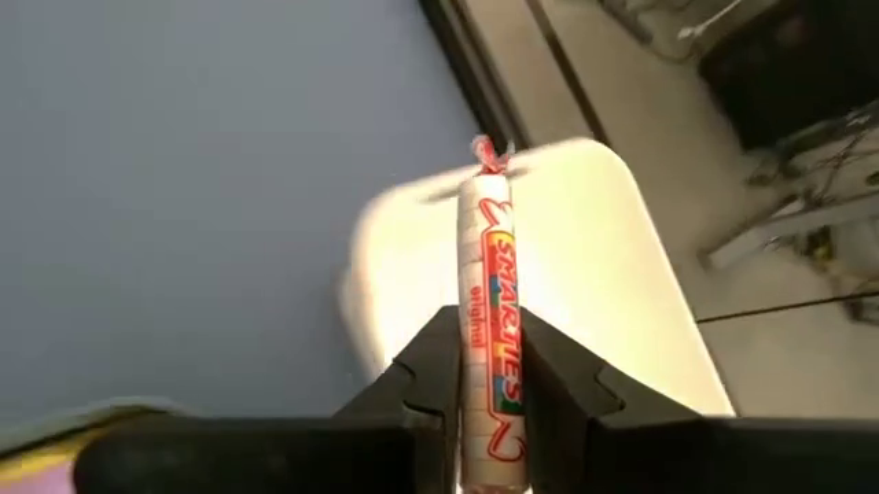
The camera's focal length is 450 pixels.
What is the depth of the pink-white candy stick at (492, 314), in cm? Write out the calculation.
Real span ≈ 1.2 cm
Edge pixels: (459, 315), (520, 314)
Span in pixels = sqrt((520 - 459)^2 + (315 - 314)^2) = 61 px
Depth = focal length * real span / span in pixels = 450 * 1.2 / 61 = 8.9 cm
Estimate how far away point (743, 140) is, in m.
1.861
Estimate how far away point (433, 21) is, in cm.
27.8
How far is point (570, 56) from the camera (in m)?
1.566
